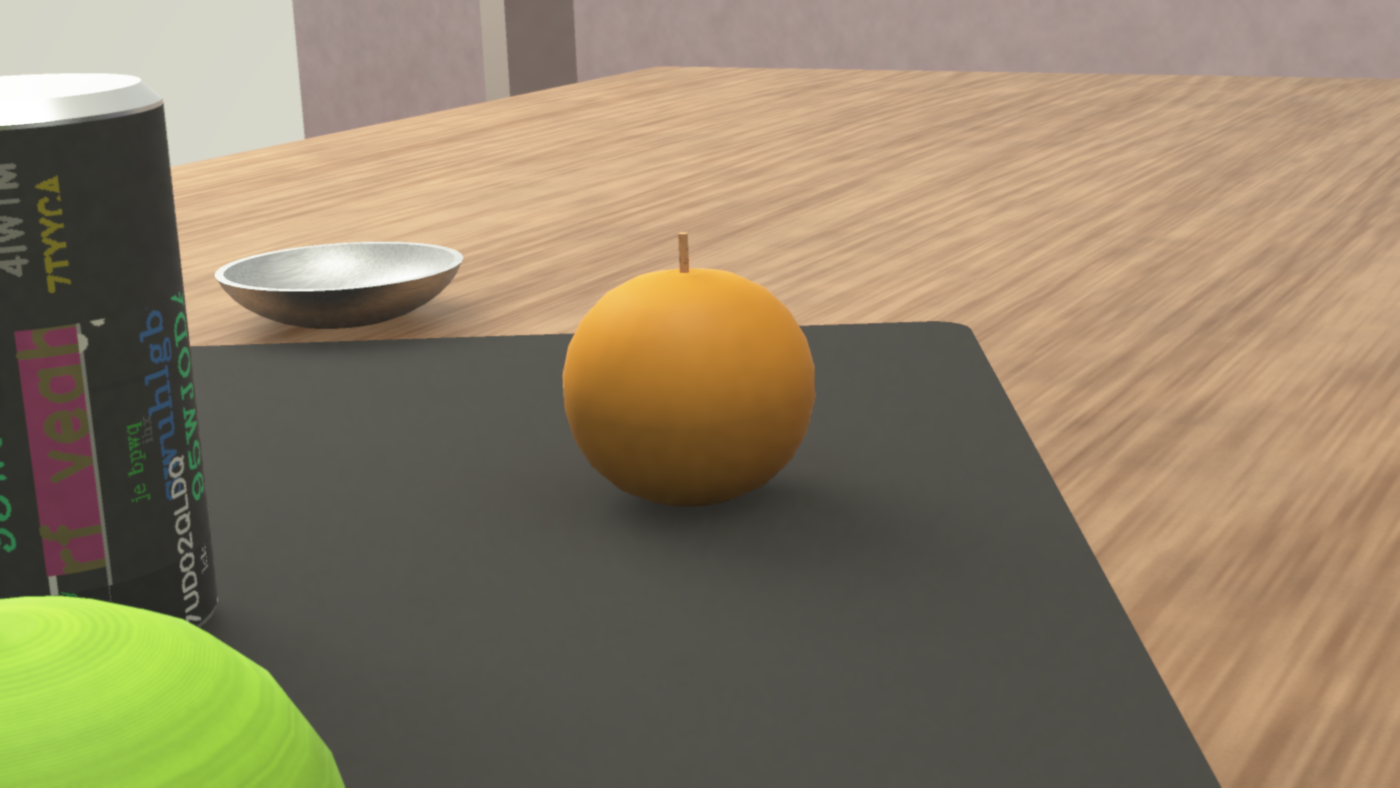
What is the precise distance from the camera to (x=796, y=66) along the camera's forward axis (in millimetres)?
4433

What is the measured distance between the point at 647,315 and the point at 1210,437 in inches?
6.89

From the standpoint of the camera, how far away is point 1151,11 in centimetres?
379.6

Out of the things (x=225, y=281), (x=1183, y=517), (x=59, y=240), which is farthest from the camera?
(x=225, y=281)

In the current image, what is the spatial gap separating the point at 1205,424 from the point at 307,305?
322mm

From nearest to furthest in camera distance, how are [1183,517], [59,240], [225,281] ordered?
[59,240] < [1183,517] < [225,281]

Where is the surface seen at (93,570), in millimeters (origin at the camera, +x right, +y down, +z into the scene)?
(-125, 37, 399)

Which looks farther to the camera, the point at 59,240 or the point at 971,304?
the point at 971,304

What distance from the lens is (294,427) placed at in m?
0.593

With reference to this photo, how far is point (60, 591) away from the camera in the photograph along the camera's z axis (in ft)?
1.302

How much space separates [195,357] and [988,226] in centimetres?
36.9

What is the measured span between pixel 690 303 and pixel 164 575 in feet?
0.475

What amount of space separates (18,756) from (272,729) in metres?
0.032

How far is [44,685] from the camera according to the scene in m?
0.217

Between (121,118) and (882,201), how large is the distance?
0.601 m

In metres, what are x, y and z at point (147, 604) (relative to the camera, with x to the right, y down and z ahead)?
(-0.117, 0.045, 0.408)

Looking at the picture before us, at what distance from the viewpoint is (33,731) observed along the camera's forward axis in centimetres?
21.2

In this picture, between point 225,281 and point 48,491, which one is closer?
point 48,491

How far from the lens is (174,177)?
1122mm

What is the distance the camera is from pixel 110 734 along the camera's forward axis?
21.4 cm

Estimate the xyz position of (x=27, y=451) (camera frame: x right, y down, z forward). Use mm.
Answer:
(-135, 12, 388)

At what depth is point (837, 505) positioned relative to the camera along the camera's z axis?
0.501 metres
